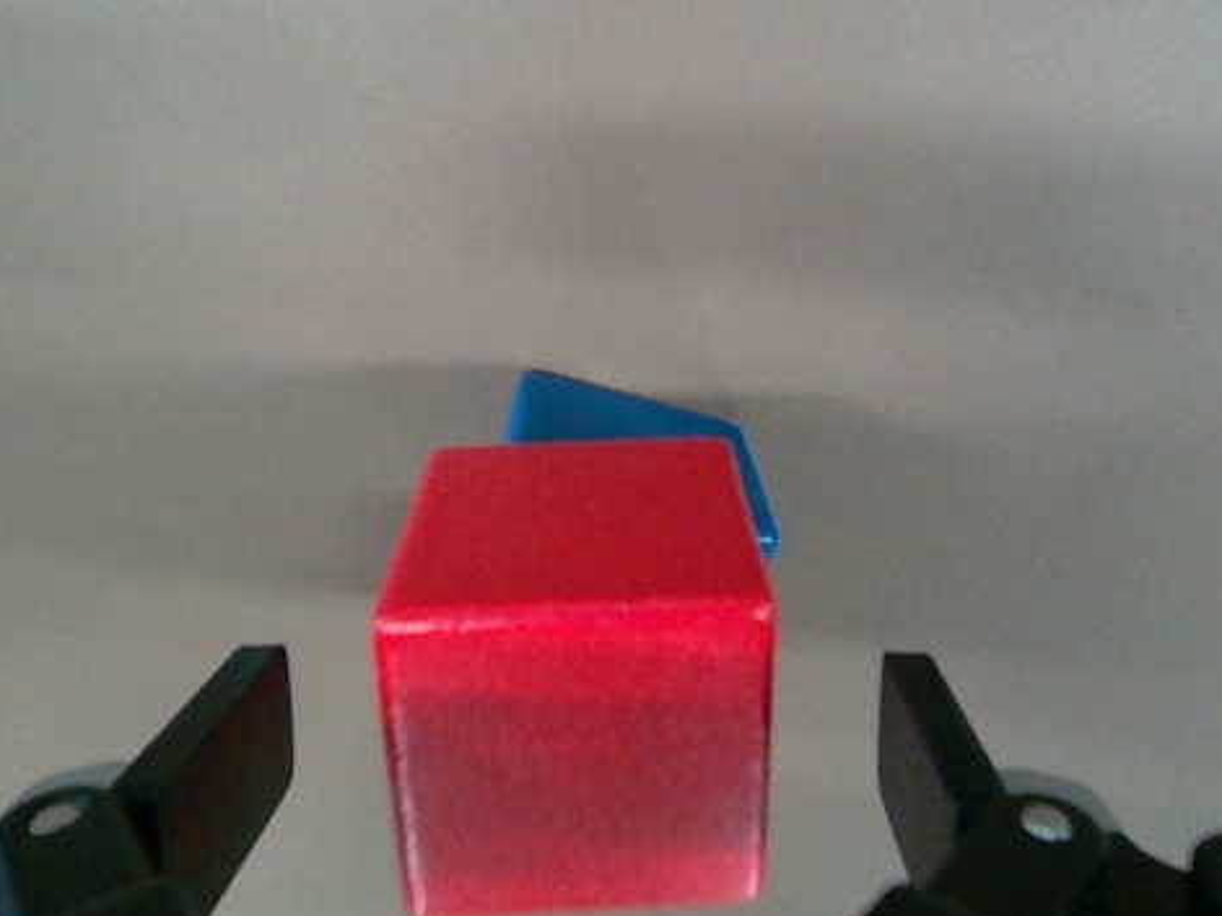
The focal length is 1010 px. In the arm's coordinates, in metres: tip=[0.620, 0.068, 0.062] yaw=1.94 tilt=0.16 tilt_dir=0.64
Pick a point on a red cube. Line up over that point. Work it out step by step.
Red cube: pixel (572, 699)
Spot straight below the gripper: (596, 678)
Error right in the image ≈ -0.002 m
Error up in the image ≈ 0.019 m (as if seen from straight overhead; perspective puts the point's pixel below the landing spot)
Image right, in the arm's axes = (cos(yaw), sin(yaw)) = (cos(1.94), sin(1.94)) = (-0.361, 0.933)
Image up, in the arm's axes = (-sin(yaw), cos(yaw)) = (-0.933, -0.361)
Move = error right × image right + error up × image up = -0.002 × (-0.361, 0.933) + 0.019 × (-0.933, -0.361) = (-0.017, -0.009) m
New position = tip + move = (0.620, 0.068) + (-0.017, -0.009) = (0.603, 0.059) m
Distance to move = √((-0.017)² + (-0.009)²) = 0.019 m
Lined up before the move (within 0.02 m)? 0.019 < 0.02, so yes
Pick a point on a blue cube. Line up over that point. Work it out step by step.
Blue cube: pixel (572, 411)
Spot straight below the gripper: (596, 678)
Error right in the image ≈ -0.005 m
Error up in the image ≈ 0.027 m
Image right, in the arm's axes = (cos(yaw), sin(yaw)) = (cos(1.94), sin(1.94)) = (-0.361, 0.933)
Image up, in the arm's axes = (-sin(yaw), cos(yaw)) = (-0.933, -0.361)
Move = error right × image right + error up × image up = -0.005 × (-0.361, 0.933) + 0.027 × (-0.933, -0.361) = (-0.023, -0.014) m
New position = tip + move = (0.620, 0.068) + (-0.023, -0.014) = (0.597, 0.054) m
Distance to move = √((-0.023)² + (-0.014)²) = 0.027 m
Lined up before the move (within 0.02 m)? 0.027 ≥ 0.02, so no
